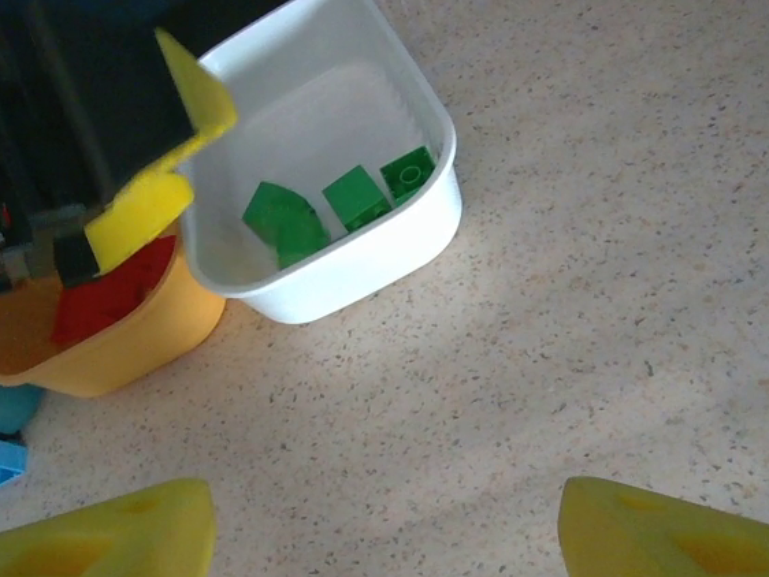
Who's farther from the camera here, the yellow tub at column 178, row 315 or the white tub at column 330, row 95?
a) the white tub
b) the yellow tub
a
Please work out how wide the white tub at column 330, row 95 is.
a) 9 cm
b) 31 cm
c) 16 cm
c
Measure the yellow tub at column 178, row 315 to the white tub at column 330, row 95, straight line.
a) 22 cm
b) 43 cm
a
